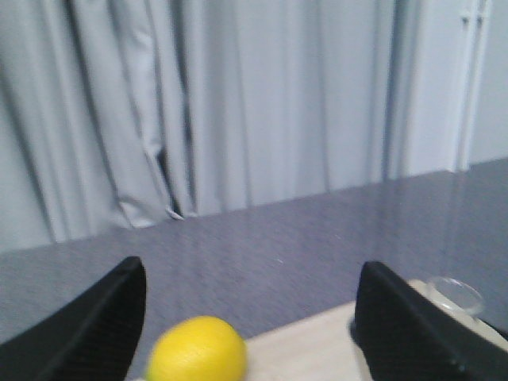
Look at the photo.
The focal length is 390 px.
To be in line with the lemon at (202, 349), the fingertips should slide 4 centimeters to the left.
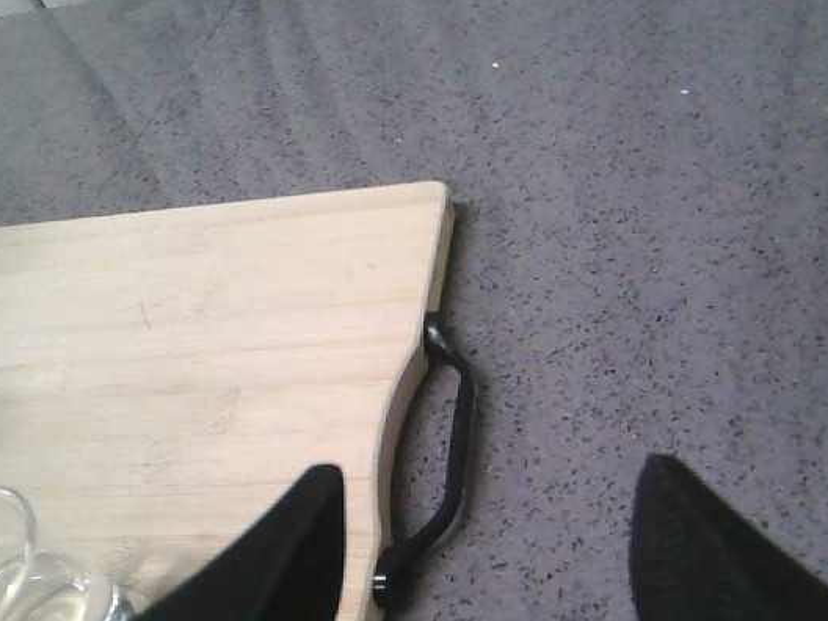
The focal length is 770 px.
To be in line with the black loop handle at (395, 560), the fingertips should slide 3 centimeters to the left.
